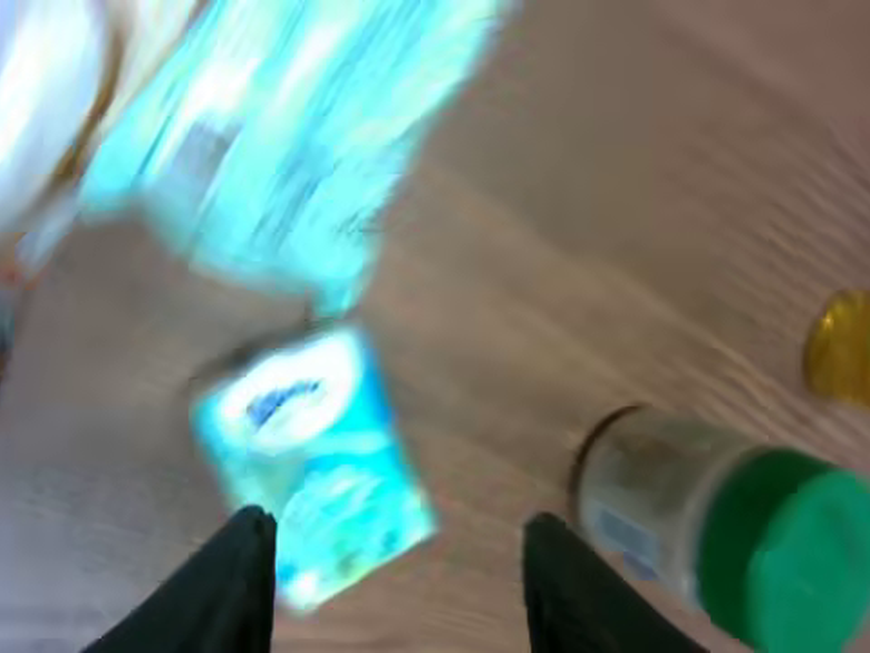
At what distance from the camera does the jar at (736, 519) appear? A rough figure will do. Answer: ~18 centimeters
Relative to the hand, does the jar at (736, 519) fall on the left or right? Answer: Right
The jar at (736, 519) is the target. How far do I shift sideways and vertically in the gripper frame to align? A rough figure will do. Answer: 10 centimeters to the right; 6 centimeters down
